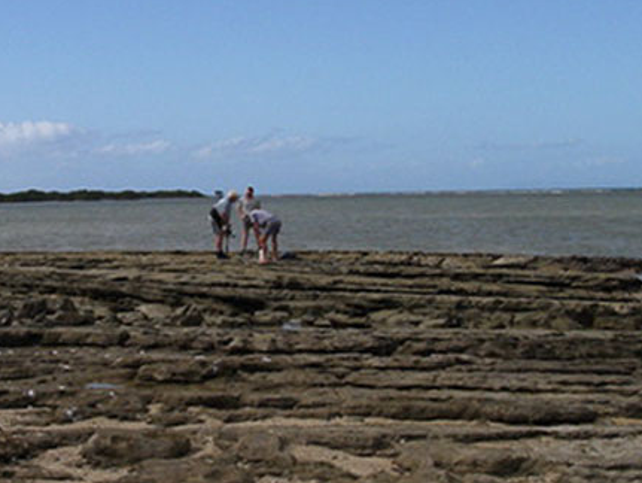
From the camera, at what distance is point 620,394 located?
9.66 meters

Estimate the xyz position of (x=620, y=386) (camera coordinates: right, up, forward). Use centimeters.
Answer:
(285, -139, 996)

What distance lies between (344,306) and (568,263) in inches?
420

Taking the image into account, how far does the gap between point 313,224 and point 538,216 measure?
1746 cm

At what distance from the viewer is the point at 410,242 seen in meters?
40.1

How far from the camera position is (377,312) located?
15581mm

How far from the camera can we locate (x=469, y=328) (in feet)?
45.1

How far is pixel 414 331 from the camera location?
12.8 meters

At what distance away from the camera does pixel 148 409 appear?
8.95 m

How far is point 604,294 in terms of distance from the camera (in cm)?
1901

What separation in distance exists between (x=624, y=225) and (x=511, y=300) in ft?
136

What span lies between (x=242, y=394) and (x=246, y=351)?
2002 millimetres

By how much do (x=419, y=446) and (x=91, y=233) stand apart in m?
47.3

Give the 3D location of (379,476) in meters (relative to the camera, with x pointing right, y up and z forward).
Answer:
(0.40, -1.61, 7.08)

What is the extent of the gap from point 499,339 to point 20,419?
5906 millimetres

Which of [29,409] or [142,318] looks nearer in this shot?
[29,409]

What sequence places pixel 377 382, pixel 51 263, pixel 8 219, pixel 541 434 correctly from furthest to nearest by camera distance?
1. pixel 8 219
2. pixel 51 263
3. pixel 377 382
4. pixel 541 434

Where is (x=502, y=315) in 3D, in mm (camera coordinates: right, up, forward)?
(2608, -1064, 14955)

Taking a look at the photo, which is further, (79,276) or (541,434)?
(79,276)

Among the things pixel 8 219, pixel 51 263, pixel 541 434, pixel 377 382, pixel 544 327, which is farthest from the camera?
pixel 8 219

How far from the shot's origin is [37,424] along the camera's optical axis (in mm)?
8397

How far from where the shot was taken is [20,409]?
891 centimetres

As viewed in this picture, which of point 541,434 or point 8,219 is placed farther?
point 8,219
